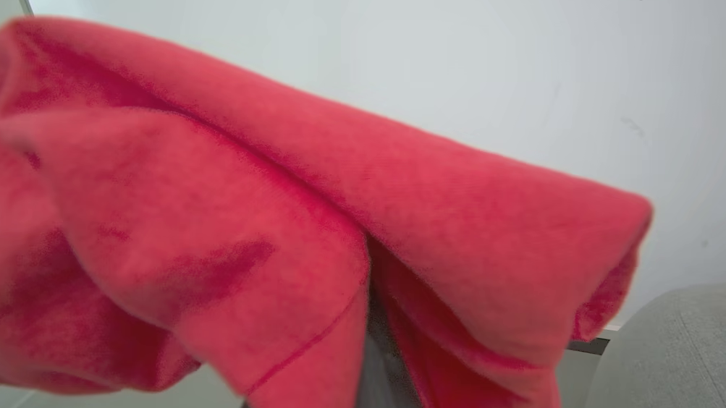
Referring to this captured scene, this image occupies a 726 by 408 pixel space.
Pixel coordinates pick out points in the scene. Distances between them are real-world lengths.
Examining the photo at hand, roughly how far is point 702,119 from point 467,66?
0.31 m

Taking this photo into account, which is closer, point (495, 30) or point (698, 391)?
point (698, 391)

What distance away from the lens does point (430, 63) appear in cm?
57.0

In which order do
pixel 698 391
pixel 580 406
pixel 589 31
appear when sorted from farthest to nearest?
pixel 580 406 > pixel 589 31 > pixel 698 391

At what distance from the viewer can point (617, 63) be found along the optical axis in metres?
0.49

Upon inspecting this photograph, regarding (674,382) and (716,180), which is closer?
(674,382)

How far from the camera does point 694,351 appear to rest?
0.30m

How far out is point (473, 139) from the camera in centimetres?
59.3

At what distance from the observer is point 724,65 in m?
0.45

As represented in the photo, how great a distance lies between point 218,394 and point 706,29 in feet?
3.12

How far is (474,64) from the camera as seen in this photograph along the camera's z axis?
55.0 cm

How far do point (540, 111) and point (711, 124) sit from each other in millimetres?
210

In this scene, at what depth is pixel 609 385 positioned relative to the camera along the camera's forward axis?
38.5 cm

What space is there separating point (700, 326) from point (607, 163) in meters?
0.29

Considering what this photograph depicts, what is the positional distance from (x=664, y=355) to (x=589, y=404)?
169mm

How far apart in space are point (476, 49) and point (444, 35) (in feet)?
0.17

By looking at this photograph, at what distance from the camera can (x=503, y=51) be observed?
0.53m

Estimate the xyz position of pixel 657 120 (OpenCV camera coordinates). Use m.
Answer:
(0.397, -0.113, 0.498)

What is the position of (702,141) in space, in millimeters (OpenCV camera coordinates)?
(454, -84, 490)

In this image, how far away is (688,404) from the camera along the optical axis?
27.1 centimetres

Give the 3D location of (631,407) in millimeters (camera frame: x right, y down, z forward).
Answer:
(255, 193, 326)

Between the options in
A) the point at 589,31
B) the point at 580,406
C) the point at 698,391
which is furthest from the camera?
the point at 580,406
